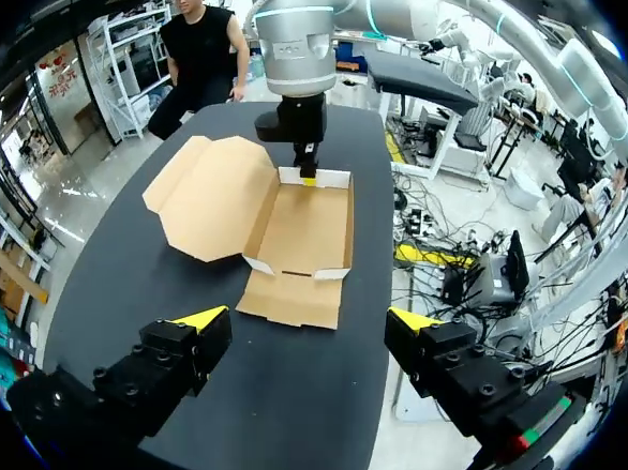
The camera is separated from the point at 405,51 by 274.4cm.
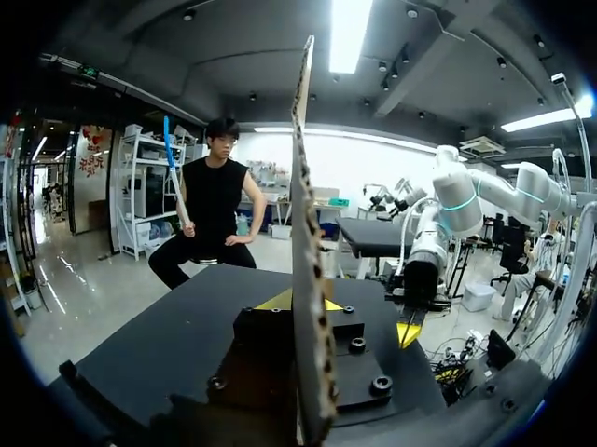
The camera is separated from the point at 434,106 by 322.4cm.
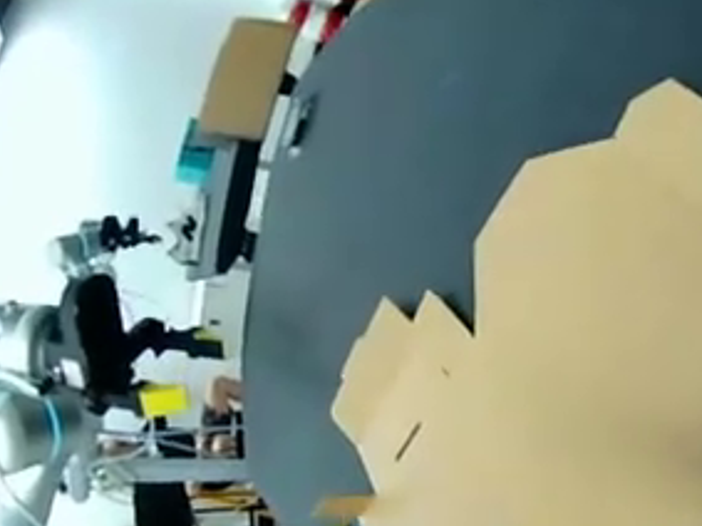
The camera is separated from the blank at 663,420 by 17.2cm.
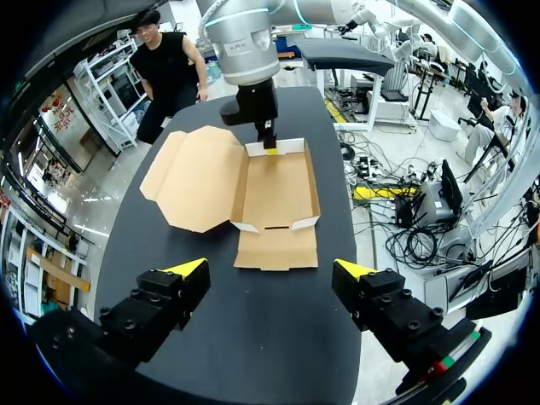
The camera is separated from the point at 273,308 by 25.6cm.
